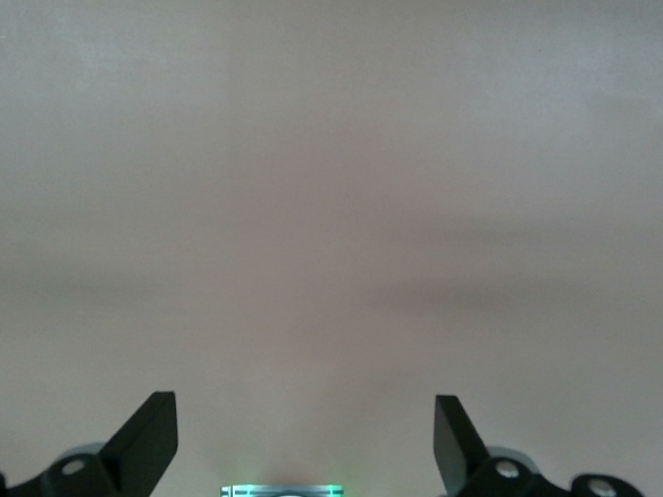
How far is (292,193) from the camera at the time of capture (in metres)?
0.580

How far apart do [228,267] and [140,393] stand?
240 mm

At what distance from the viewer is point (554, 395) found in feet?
2.257

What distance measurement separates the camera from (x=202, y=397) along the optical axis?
2.158 ft

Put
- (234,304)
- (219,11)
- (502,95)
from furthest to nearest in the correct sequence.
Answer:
1. (234,304)
2. (502,95)
3. (219,11)

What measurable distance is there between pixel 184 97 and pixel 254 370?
0.389 m

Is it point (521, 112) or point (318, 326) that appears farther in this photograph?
point (318, 326)

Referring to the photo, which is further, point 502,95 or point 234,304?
point 234,304

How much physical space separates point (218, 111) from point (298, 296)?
10.50 inches

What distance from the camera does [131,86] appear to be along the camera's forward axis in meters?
0.536

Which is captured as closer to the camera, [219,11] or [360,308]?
[219,11]

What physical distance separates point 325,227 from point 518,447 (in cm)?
48.9

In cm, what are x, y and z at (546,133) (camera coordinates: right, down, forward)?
(28.7, -15.4, 57.6)

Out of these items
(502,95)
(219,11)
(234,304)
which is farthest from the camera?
(234,304)

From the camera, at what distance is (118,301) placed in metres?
0.610

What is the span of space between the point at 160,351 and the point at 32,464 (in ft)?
0.926

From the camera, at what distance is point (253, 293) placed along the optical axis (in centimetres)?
61.6

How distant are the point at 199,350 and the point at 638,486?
776 millimetres

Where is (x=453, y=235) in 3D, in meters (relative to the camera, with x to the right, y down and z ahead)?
(0.170, -0.018, 0.608)

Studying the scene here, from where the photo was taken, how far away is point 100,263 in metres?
0.595

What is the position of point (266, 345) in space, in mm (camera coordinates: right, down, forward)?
(-94, 140, 639)

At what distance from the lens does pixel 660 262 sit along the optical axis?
63.5 cm

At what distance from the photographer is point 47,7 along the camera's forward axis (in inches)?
20.04
